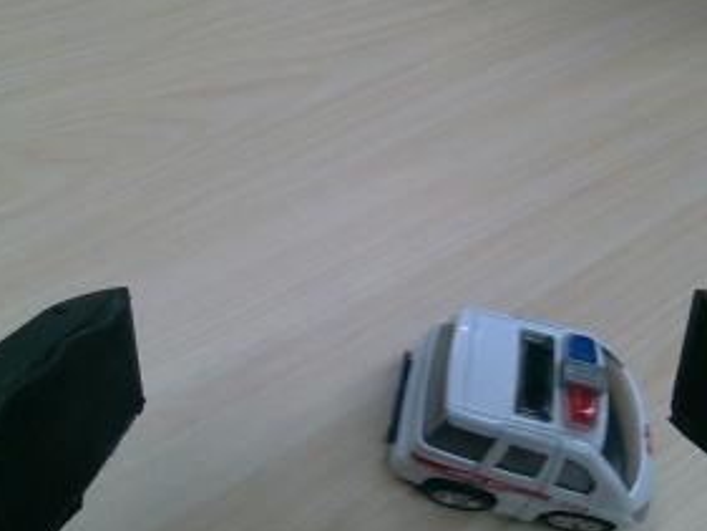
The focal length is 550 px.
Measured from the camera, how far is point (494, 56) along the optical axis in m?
0.26

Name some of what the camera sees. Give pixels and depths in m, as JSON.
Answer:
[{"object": "toy car", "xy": [519, 434], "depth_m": 0.111}]

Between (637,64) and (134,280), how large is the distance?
0.25m

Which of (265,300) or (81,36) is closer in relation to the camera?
(265,300)

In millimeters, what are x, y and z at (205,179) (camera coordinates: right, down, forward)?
(-54, -31, 200)

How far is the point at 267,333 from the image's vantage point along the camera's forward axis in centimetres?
16.6

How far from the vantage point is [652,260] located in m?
0.19

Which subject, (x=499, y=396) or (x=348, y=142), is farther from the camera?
(x=348, y=142)

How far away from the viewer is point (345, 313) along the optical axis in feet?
0.56

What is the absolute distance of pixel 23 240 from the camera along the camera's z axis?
0.18m

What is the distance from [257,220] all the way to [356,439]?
0.275ft

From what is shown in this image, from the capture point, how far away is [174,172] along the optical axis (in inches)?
7.93

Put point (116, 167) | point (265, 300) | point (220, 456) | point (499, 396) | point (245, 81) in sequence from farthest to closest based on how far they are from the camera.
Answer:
point (245, 81) > point (116, 167) > point (265, 300) > point (220, 456) > point (499, 396)

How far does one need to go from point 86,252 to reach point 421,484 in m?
0.13

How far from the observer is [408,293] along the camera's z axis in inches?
7.01

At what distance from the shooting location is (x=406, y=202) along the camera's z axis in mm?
201

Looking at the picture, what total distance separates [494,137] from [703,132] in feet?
0.32

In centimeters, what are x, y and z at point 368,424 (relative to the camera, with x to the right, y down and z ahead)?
(0.4, 4.4, 15.1)
